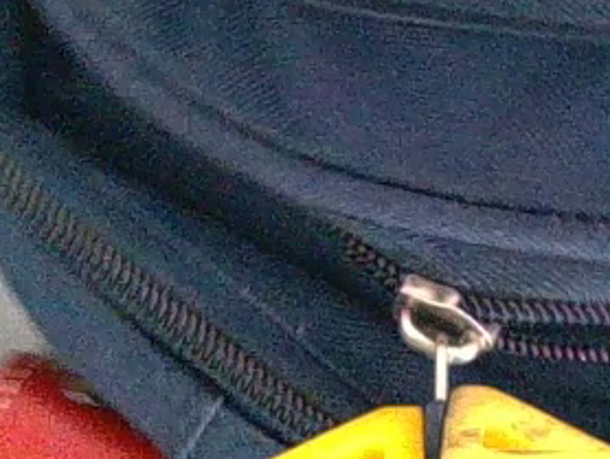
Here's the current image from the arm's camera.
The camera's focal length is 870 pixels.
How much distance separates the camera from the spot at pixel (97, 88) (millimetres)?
About 173 millimetres
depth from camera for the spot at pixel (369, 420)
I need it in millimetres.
About 87 millimetres
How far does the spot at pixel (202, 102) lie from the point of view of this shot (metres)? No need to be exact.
About 0.16 metres
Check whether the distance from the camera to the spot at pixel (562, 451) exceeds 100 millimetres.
No
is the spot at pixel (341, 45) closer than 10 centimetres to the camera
No
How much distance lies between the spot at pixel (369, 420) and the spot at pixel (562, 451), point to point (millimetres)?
About 19 millimetres
